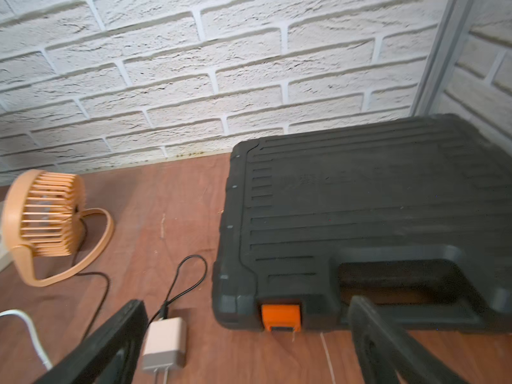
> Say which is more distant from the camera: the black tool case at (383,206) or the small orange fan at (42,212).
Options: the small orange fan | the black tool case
the small orange fan
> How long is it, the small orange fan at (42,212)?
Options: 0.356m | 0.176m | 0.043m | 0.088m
0.176m
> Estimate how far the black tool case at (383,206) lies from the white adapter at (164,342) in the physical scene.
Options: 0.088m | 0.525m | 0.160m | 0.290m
0.290m
